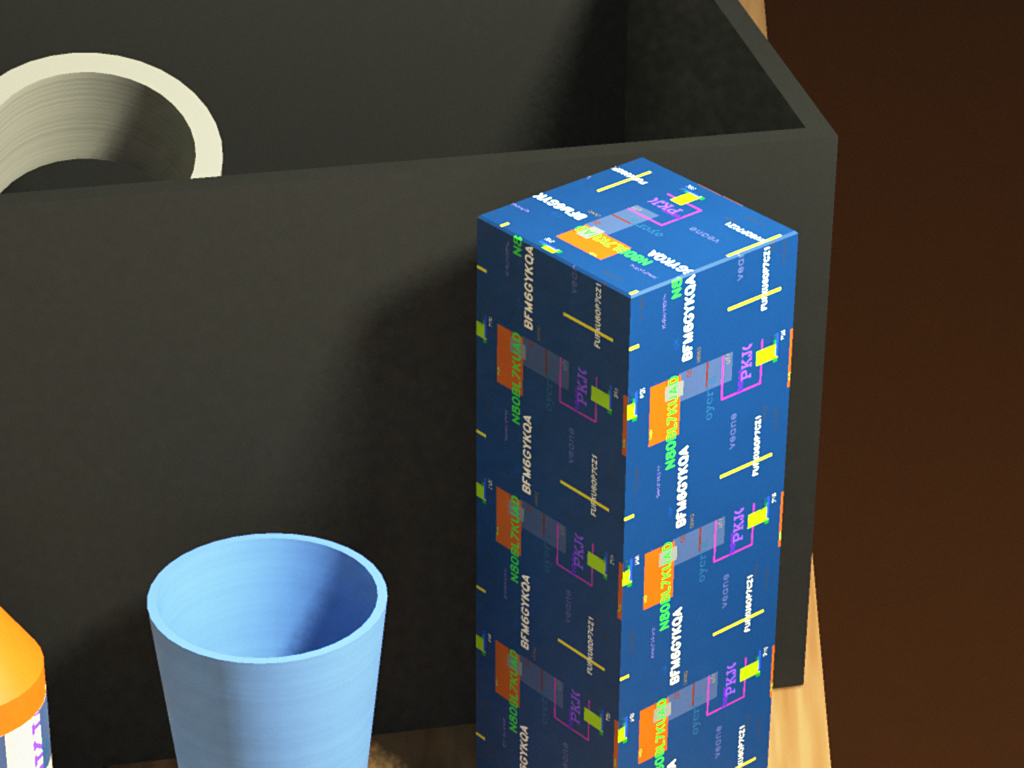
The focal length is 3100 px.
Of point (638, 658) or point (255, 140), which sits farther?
point (255, 140)

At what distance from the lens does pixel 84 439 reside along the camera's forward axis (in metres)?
1.025

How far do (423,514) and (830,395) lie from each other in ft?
7.336

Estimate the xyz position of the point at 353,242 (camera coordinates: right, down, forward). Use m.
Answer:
(-0.052, -0.046, 1.011)

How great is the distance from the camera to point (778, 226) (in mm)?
966

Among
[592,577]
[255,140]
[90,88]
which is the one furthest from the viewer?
[255,140]

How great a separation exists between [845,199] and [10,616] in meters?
2.719

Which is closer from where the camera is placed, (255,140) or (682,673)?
(682,673)

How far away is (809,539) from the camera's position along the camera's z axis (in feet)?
3.628

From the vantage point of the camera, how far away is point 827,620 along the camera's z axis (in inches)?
113.90

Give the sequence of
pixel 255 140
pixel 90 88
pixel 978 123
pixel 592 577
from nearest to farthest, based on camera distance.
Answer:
1. pixel 592 577
2. pixel 90 88
3. pixel 255 140
4. pixel 978 123

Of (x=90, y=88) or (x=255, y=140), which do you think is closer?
(x=90, y=88)

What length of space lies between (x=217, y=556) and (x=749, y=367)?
0.190 metres

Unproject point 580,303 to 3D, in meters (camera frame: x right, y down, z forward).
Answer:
(0.021, -0.025, 0.944)

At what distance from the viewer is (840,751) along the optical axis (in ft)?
8.892

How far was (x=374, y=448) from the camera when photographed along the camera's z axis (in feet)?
3.445

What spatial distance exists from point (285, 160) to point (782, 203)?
297 mm

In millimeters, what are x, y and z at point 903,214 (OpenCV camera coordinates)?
(462, -200, 3659)

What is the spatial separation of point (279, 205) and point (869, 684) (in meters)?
1.875

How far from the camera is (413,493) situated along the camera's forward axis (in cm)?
106.2

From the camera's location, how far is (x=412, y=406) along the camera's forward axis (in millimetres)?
1045

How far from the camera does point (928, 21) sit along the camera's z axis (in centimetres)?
418.6

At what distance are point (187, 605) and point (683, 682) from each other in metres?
0.165
